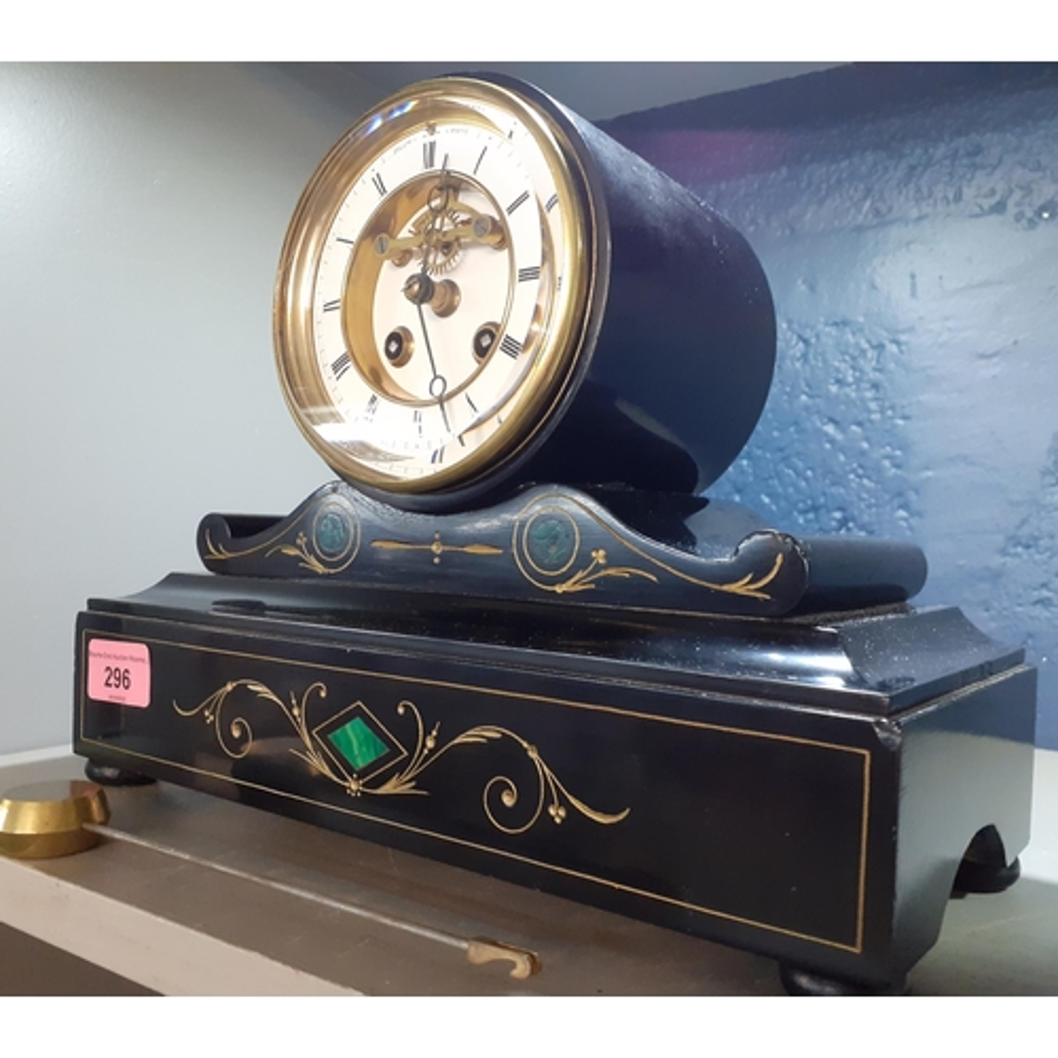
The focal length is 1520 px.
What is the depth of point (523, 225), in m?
0.503
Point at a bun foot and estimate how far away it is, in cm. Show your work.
Location: (830, 984)
Edges: (779, 978), (904, 991)
Size in pixels = sqrt((904 - 779)^2 + (991 - 978)^2) = 126 px
True size ≈ 3.4 cm
Depth = focal length * true size / size in pixels = 1520 * 3.4 / 126 = 41.0 cm
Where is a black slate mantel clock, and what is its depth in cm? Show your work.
Location: (566, 576)
Edges: (278, 280), (921, 949)
Size in pixels = sqrt((921 - 278)^2 + (949 - 280)^2) = 928 px
True size ≈ 30.0 cm
Depth = focal length * true size / size in pixels = 1520 * 30.0 / 928 = 49.1 cm
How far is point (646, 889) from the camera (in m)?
0.431
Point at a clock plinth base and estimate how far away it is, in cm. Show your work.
Location: (599, 750)
Edges: (83, 673), (1023, 809)
Size in pixels = sqrt((1023 - 83)^2 + (809 - 673)^2) = 950 px
True size ≈ 28.0 cm
Depth = focal length * true size / size in pixels = 1520 * 28.0 / 950 = 44.8 cm
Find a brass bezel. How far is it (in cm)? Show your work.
Location: (549, 337)
Edges: (388, 489), (485, 83)
Size in pixels = sqrt((485 - 388)^2 + (489 - 83)^2) = 417 px
True size ≈ 14.3 cm
Depth = focal length * true size / size in pixels = 1520 * 14.3 / 417 = 52.1 cm
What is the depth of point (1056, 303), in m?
0.639
